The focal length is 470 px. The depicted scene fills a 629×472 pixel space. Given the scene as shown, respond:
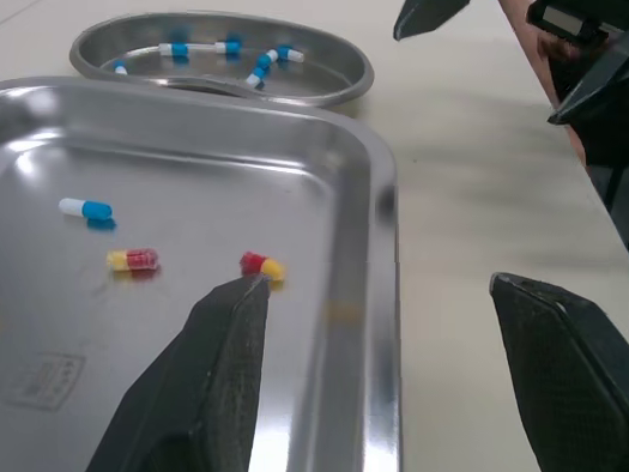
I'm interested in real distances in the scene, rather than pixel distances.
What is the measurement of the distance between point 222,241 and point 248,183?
41 millimetres

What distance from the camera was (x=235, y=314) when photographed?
78 mm

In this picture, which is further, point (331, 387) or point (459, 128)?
point (459, 128)

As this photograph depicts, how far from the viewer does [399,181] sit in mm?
232

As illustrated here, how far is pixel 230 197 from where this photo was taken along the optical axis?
223 mm

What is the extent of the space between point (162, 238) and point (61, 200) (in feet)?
0.163

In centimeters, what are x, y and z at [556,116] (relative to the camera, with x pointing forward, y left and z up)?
(16.5, -8.7, 4.3)

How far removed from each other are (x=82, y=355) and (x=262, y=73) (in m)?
0.208

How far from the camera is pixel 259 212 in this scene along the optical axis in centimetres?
21.5

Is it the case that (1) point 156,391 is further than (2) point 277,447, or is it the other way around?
(2) point 277,447

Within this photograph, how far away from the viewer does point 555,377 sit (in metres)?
0.072

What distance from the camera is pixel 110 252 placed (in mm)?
191

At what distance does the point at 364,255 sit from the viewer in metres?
0.172

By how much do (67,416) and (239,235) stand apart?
9.2 cm

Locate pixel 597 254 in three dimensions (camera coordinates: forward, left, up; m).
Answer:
(0.207, -0.129, -0.008)

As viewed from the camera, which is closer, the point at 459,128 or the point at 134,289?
the point at 134,289

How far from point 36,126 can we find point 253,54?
149mm

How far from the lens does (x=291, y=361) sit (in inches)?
6.24

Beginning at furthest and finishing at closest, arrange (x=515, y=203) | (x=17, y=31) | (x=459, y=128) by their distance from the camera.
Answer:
(x=17, y=31), (x=459, y=128), (x=515, y=203)

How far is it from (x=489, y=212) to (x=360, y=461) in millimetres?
144

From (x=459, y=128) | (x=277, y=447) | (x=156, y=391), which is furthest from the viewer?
(x=459, y=128)

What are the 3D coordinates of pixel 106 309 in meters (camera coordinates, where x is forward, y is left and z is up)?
(0.172, 0.074, -0.026)

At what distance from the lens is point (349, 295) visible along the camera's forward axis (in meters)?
0.170
